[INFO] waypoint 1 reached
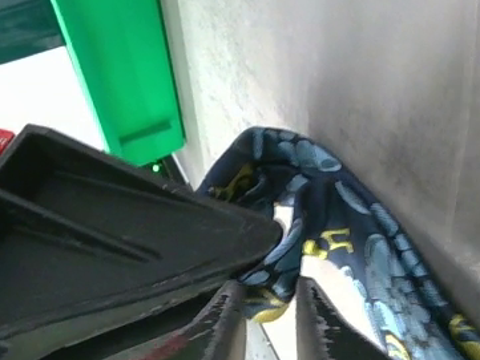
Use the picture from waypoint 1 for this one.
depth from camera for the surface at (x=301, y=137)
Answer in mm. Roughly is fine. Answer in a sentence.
The camera is separated from the surface at (x=301, y=137) by 167 mm.
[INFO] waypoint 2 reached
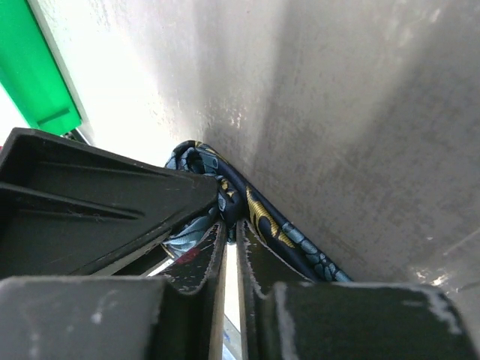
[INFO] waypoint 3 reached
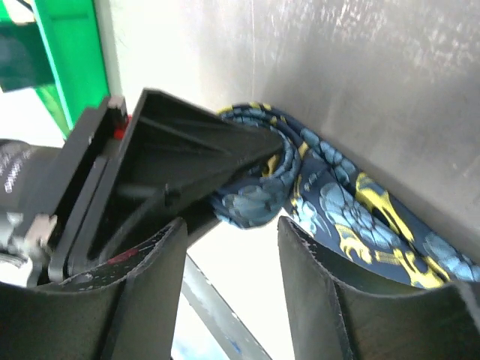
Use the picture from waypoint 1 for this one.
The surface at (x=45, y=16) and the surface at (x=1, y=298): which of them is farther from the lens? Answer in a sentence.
Of the surface at (x=45, y=16) and the surface at (x=1, y=298), the one farther from the camera is the surface at (x=45, y=16).
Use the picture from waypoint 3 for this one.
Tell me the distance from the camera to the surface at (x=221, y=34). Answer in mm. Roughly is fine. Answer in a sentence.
The camera sees the surface at (x=221, y=34) at a depth of 190 mm.
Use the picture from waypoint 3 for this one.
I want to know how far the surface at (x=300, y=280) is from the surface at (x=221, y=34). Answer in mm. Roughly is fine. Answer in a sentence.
A straight line from the surface at (x=300, y=280) to the surface at (x=221, y=34) would be 162 mm long.
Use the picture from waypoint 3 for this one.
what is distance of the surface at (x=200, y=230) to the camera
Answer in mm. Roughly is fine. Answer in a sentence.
The camera is separated from the surface at (x=200, y=230) by 165 mm.
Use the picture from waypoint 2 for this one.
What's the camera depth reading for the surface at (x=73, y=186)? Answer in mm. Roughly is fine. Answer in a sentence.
Relative to the camera, the surface at (x=73, y=186) sits at a depth of 114 mm.
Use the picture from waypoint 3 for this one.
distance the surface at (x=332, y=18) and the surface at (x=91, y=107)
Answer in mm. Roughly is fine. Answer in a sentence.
A straight line from the surface at (x=332, y=18) to the surface at (x=91, y=107) would be 119 mm long.
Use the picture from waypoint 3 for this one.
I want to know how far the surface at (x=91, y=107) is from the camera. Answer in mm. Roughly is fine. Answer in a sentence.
Measured from the camera, the surface at (x=91, y=107) is 141 mm away.
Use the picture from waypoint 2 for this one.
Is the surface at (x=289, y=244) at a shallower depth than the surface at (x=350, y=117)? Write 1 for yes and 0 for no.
0
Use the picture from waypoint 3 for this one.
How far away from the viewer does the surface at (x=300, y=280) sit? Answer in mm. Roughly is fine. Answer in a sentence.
The range from the camera to the surface at (x=300, y=280) is 100 mm.
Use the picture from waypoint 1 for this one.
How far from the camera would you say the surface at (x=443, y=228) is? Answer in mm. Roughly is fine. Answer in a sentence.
The distance from the camera to the surface at (x=443, y=228) is 120 mm.
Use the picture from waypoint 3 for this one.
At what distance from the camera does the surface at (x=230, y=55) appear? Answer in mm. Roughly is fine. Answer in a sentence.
The surface at (x=230, y=55) appears at a camera distance of 190 mm.
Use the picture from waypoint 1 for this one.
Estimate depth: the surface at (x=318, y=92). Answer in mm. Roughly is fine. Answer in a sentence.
The range from the camera to the surface at (x=318, y=92) is 162 mm.
